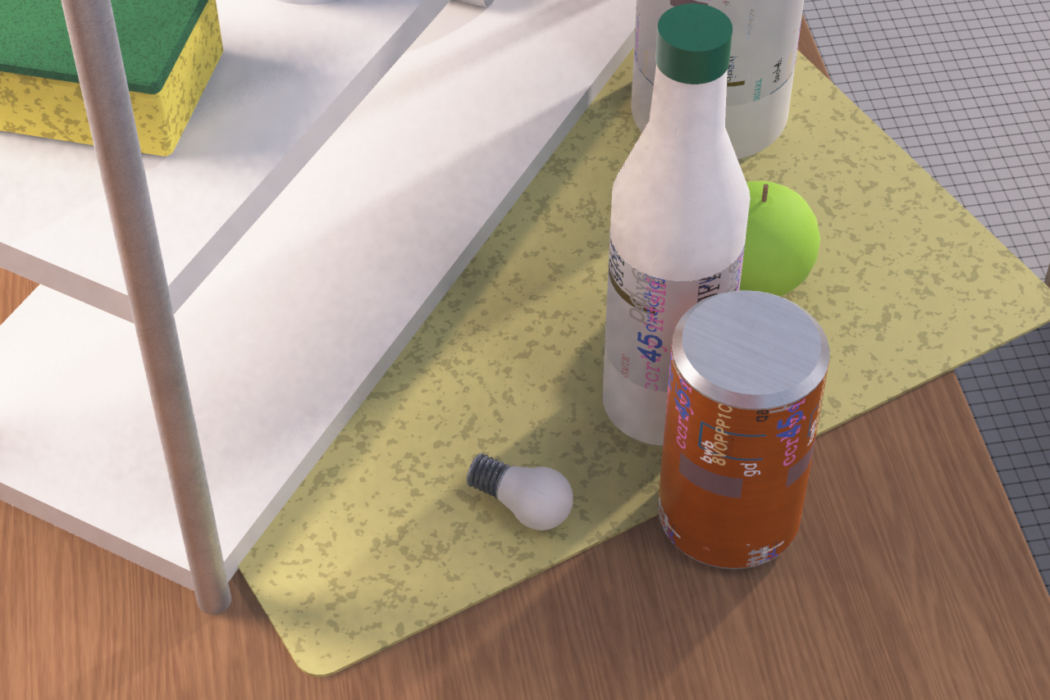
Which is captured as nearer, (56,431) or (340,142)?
(56,431)

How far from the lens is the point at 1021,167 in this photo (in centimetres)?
235.2

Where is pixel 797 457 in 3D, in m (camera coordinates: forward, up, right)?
(0.829, -0.046, 0.116)

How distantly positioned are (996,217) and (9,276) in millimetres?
1536

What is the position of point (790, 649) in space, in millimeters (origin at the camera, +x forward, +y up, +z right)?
(855, -132, 117)

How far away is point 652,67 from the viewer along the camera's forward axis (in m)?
1.03

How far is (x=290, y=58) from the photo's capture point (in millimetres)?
818

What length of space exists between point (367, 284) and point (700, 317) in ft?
0.73

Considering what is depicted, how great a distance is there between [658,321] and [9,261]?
28.3 cm

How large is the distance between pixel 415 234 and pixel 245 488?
0.18 m

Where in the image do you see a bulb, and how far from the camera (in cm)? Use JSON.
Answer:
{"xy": [524, 491], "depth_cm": 87.8}

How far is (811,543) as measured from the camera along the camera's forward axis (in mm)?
893

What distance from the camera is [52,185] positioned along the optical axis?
0.77m

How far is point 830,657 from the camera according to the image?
85.3cm

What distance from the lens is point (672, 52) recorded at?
2.525 ft

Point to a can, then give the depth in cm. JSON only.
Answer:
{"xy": [740, 427], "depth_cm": 80.0}

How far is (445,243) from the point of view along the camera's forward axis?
998 mm

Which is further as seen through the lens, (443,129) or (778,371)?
(443,129)

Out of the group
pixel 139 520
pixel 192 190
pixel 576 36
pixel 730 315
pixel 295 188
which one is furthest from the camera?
pixel 576 36
